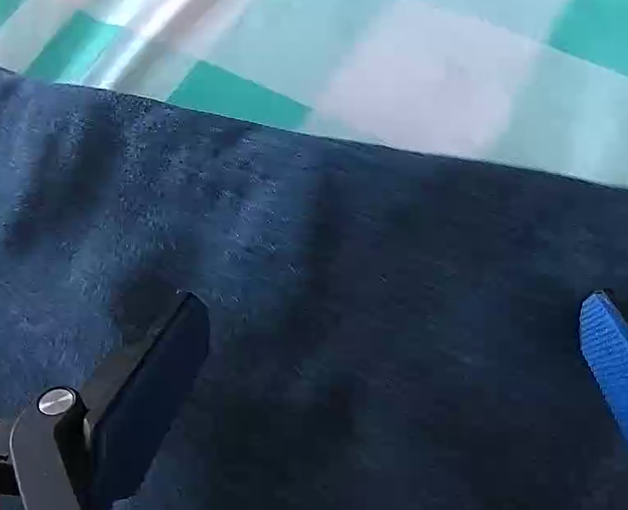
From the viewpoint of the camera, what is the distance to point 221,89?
0.173 metres

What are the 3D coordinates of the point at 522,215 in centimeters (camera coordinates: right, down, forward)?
(5.1, -0.9, 11.7)

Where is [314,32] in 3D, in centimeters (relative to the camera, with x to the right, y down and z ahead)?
(-0.2, -7.9, 17.0)

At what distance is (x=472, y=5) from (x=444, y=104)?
4.5cm

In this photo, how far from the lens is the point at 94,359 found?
14.6 cm

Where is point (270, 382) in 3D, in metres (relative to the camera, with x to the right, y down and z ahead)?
(-0.012, 0.033, 0.128)

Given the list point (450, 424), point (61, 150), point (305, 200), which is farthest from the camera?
point (61, 150)

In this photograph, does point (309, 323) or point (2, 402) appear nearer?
point (309, 323)

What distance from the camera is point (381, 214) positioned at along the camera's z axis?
127mm

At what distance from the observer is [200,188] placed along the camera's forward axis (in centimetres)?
14.6

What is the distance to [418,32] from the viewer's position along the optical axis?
15.7 cm

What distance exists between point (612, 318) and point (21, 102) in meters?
0.233

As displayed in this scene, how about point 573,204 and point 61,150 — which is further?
point 61,150

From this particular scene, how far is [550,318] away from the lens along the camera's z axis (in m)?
0.110

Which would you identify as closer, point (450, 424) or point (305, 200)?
point (450, 424)

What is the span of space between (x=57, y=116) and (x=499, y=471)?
0.189m

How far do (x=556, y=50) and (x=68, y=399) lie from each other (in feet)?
0.541

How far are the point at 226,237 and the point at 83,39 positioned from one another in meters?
0.152

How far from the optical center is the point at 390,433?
115 mm

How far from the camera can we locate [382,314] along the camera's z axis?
124mm

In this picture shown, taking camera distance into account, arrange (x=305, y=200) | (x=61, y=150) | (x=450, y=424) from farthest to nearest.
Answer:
(x=61, y=150) → (x=305, y=200) → (x=450, y=424)

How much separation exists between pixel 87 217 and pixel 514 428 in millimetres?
142

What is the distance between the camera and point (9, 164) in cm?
18.1
